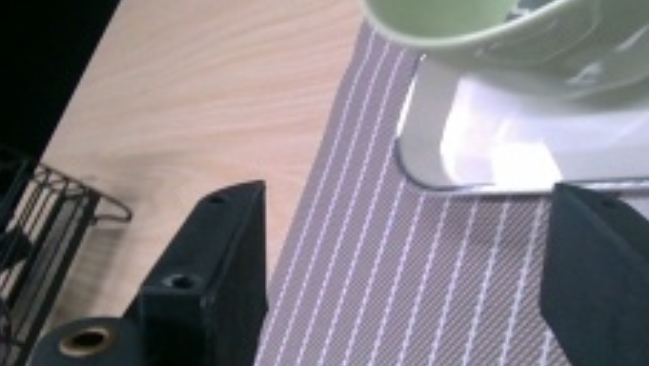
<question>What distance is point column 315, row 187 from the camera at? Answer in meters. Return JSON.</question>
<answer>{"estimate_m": 0.286}</answer>
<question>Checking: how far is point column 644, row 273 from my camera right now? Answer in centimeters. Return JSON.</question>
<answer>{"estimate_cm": 7.2}</answer>
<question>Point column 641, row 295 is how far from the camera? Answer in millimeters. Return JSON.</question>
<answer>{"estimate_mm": 72}</answer>
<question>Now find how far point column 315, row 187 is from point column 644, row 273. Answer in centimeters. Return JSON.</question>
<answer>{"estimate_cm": 21.7}</answer>
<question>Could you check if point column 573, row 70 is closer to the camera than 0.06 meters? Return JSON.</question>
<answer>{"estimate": false}</answer>
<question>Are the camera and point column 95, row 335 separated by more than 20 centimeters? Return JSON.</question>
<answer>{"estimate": false}</answer>
